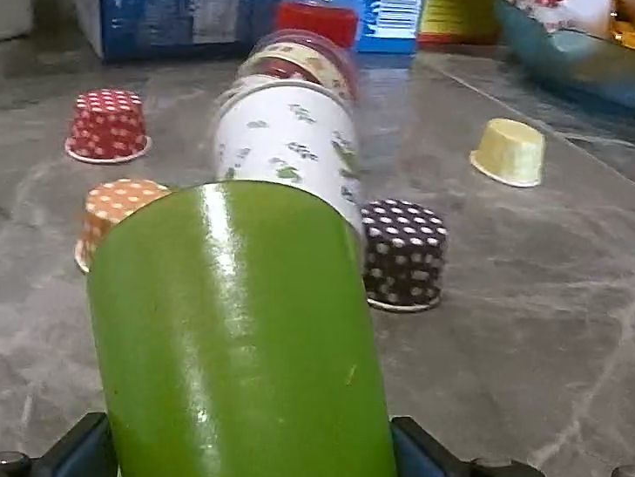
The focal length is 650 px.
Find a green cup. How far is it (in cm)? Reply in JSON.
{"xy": [226, 296], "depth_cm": 11.7}
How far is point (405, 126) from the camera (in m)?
0.435
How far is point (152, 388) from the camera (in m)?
0.118
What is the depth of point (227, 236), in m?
0.121
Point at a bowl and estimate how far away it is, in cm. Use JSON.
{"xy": [604, 77], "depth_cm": 47.7}
